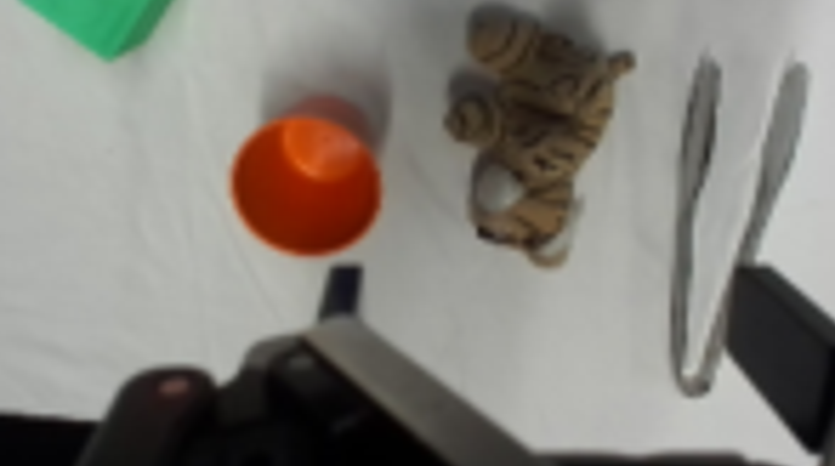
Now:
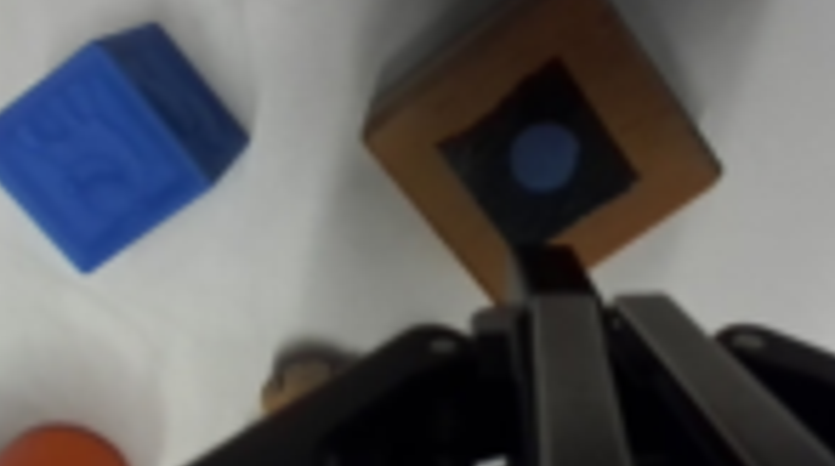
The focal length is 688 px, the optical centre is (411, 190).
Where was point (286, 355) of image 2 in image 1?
[477, 18]
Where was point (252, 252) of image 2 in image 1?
out of view
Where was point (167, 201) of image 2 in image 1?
out of view
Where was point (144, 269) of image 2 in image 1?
out of view
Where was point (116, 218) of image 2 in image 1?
out of view
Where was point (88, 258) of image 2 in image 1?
out of view
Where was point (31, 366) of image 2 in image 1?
[297, 51]
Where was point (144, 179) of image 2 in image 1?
out of view
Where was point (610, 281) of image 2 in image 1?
out of view
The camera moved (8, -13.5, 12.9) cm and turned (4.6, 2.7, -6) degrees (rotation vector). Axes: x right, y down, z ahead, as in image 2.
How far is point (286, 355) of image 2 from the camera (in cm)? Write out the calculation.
Match in image 1: (477, 18)
Lens distortion: small
Without the rotation = (477, 18) rotated by (-4.6, -2.7, 6) degrees = (458, 82)
Shift in y = 82 − 355 = -273 px
Pixels from centre = 82 − 190 = -108 px
Depth = (focal length × move down − pixels from centre × move ahead) / shift = (688 × (-13.5) − (-108) × 12.9) / (-273) = (-9288 − (-1393.2)) / (-273) = -7894.8 / (-273) = 28.9 cm
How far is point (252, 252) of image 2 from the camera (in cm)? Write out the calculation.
Match in image 1: out of view, so can't triangulate
Estimated depth ≈ 27.8 cm
